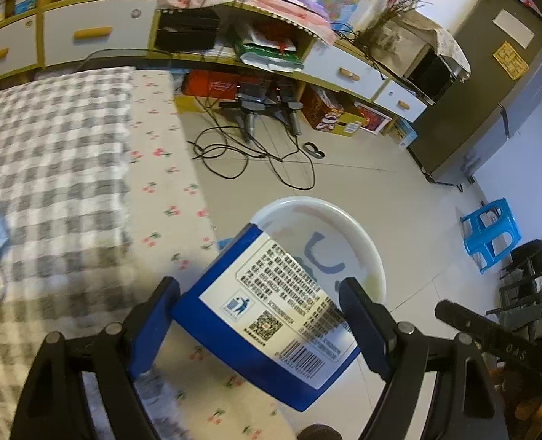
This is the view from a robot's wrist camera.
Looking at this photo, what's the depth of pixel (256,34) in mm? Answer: In this image, the depth of pixel (256,34) is roughly 648 mm.
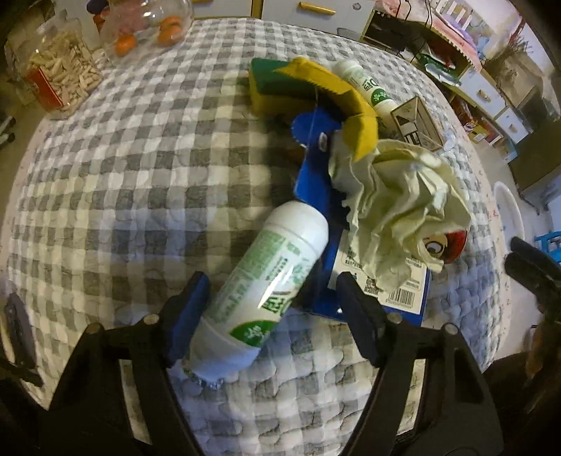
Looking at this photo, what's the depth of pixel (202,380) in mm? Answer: In this image, the depth of pixel (202,380) is roughly 87 mm.
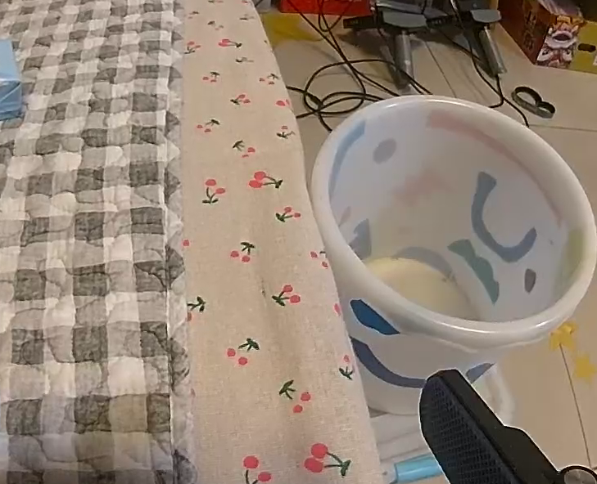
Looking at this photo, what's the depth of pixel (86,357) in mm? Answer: In this image, the depth of pixel (86,357) is roughly 197 mm.
